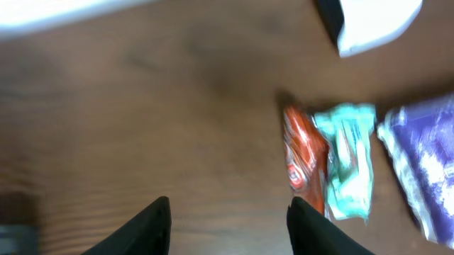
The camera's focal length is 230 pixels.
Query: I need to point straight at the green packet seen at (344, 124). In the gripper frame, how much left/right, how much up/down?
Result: 0.121 m to the right, 0.029 m down
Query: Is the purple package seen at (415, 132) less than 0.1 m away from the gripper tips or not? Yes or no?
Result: no
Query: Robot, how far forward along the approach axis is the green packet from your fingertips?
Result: 0.146 m
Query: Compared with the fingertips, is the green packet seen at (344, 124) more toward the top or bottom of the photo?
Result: top
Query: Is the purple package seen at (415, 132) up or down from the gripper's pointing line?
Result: down
